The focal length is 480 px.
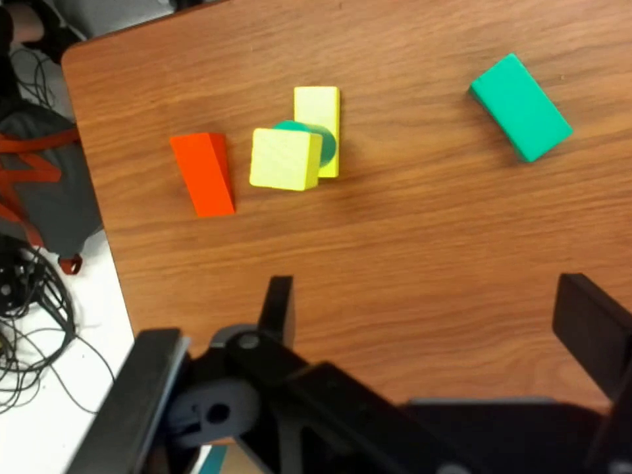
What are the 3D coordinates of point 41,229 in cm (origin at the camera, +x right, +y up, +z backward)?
(-61.8, 1.7, -113.1)

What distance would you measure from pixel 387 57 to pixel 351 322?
0.626 ft

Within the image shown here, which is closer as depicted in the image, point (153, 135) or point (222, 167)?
point (222, 167)

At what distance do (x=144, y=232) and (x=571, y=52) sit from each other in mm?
334

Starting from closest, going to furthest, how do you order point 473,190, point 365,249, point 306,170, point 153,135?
point 306,170 → point 473,190 → point 365,249 → point 153,135

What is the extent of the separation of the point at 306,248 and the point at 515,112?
0.171 meters

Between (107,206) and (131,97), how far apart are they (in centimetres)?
9.0

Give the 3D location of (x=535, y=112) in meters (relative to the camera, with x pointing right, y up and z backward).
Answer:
(0.128, 0.073, -0.275)

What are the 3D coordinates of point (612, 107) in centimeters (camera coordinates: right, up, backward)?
(18.4, 8.1, -29.0)

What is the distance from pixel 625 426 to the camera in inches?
2.89

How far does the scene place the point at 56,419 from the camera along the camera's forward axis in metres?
1.502

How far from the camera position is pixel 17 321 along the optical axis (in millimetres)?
1459

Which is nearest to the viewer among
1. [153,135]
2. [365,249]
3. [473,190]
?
[473,190]

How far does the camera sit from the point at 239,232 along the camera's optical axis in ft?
1.230

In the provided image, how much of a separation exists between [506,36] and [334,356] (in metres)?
0.254

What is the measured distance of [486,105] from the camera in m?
0.283

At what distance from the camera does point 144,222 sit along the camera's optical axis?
1.301 feet

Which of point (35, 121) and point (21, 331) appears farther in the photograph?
point (21, 331)

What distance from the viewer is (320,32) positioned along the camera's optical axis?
1.087 ft

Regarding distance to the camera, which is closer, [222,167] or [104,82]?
[222,167]

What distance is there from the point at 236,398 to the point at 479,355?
0.913 feet

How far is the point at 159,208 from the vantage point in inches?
15.36

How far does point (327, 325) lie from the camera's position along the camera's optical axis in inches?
14.51
